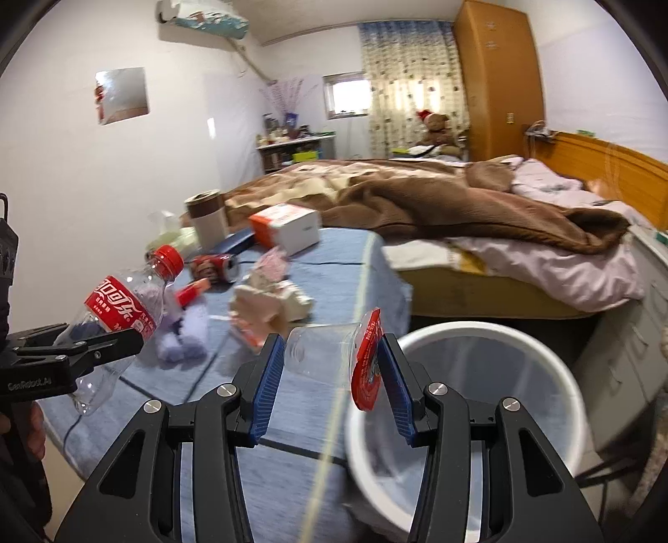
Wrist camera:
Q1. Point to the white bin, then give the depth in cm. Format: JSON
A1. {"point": [502, 365], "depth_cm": 25}

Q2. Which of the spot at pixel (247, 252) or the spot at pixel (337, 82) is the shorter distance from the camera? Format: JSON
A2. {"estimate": "spot at pixel (247, 252)"}

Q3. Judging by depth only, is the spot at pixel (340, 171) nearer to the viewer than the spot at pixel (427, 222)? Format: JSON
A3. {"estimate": false}

